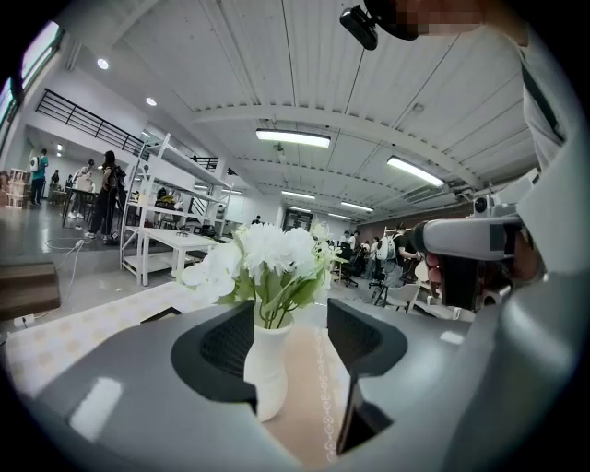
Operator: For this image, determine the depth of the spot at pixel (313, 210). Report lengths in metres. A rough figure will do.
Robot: 4.99
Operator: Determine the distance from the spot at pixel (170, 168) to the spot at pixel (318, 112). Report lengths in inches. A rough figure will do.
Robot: 205
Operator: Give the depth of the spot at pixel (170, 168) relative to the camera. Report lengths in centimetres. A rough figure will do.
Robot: 370
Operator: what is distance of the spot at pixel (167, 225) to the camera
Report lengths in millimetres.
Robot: 3371
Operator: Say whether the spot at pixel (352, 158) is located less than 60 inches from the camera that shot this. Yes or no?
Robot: no
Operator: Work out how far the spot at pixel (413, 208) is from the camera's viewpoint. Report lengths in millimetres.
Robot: 3847
